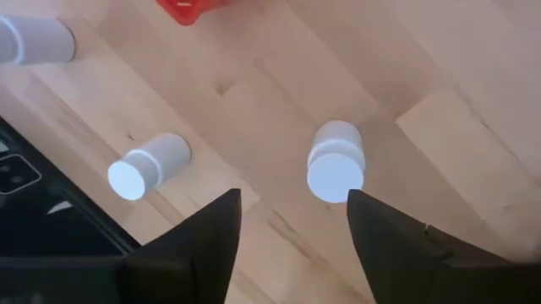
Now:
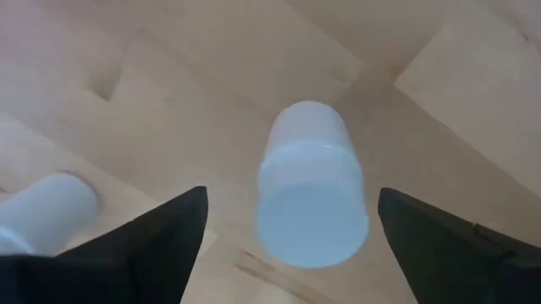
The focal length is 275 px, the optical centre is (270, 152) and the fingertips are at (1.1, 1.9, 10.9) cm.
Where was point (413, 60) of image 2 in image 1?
[409, 110]
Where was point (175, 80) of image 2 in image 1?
[266, 94]
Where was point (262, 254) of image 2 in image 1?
[288, 216]
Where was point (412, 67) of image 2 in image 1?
[407, 115]
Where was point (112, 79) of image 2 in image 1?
[228, 85]
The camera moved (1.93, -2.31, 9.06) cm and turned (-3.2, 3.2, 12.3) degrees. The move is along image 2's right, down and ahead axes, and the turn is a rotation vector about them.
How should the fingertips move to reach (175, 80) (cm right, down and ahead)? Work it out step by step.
Same point in image 1: (266, 94)
Lens distortion: small
Without the rotation = (266, 94) rotated by (3.2, -3.2, -12.3) degrees = (236, 82)
Disparity in x = 236 - 175 = 61 px
Pixels from centre = 236 - 270 = -34 px
Depth = (focal length · move right - pixels from centre · move ahead) / disparity = (275 · 1.93 - (-34) · 9.06) / 61 = (530.75 - (-308.04)) / 61 = 838.79 / 61 = 13.8 cm
Right of the camera = (x - centre x) · depth / focal length = (175 - 270) · 13.8 / 275 = -4.8 cm
Down from the camera = (y - centre y) · depth / focal length = (80 - 152) · 13.8 / 275 = -3.6 cm
From the fingertips = (right, down, depth) - fingertips = (-4.8, -3.6, 13.8) - (1.1, 1.9, 10.9) = (-5.9, -5.5, 2.9) cm
Between the fingers? no
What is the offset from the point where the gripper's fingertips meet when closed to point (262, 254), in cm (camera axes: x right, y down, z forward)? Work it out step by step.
Same point in image 1: (288, 216)
Lens distortion: small
Without the rotation = (288, 216) rotated by (3.2, -3.2, -12.3) degrees = (284, 196)
Disparity in y = 196 - 254 = -58 px
Pixels from centre = 196 - 152 = 44 px
Depth = (focal length · move down - pixels from centre · move ahead) / disparity = (275 · (-2.31) - 44 · 9.06) / (-58) = (-635.25 - 398.64) / (-58) = -1033.89 / (-58) = 17.8 cm
Right of the camera = (x - centre x) · depth / focal length = (262 - 270) · 17.8 / 275 = -0.5 cm
Down from the camera = (y - centre y) · depth / focal length = (254 - 152) · 17.8 / 275 = 6.6 cm
From the fingertips = (right, down, depth) - fingertips = (-0.5, 6.6, 17.8) - (1.1, 1.9, 10.9) = (-1.6, 4.7, 6.9) cm
Between the fingers? no
